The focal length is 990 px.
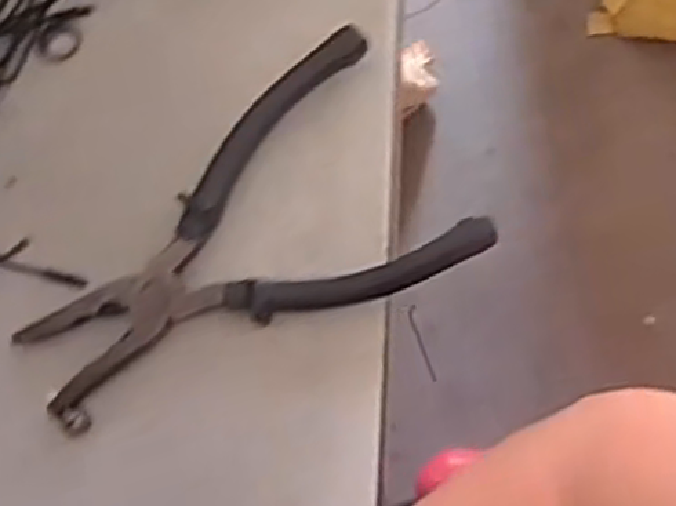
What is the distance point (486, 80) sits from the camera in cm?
117.6

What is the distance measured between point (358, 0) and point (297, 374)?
6.13 inches

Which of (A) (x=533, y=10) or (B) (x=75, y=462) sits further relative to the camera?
(A) (x=533, y=10)

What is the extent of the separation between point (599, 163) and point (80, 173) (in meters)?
0.86

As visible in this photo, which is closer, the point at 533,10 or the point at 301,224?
the point at 301,224

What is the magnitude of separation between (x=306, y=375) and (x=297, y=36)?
0.14m

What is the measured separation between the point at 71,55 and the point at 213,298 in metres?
0.12

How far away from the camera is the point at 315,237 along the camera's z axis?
393 millimetres

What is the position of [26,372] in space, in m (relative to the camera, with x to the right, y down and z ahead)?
(-0.115, 0.044, 0.390)

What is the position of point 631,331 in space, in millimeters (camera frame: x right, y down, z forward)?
(344, 93, 1148)

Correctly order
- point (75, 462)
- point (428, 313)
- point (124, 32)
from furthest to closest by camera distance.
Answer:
point (428, 313) → point (124, 32) → point (75, 462)

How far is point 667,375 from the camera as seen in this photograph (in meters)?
1.15

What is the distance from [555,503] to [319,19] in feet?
0.74

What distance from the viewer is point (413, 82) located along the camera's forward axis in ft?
3.69

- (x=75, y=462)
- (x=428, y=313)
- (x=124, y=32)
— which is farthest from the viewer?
(x=428, y=313)

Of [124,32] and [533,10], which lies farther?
[533,10]

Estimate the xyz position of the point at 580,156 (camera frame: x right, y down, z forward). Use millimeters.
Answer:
(290, -115, 1160)

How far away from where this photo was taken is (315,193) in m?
0.40

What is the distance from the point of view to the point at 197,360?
386 millimetres

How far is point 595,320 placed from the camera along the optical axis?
115.3cm

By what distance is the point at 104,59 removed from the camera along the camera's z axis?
16.62 inches

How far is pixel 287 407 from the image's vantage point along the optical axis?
38.3 centimetres

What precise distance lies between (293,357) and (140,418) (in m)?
0.06
